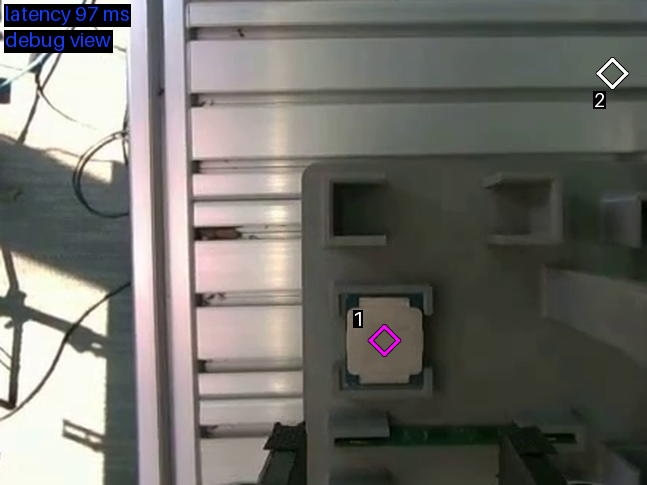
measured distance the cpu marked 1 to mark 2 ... 211 millimeters.
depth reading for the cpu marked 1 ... 328 millimeters.
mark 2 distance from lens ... 335 millimeters.
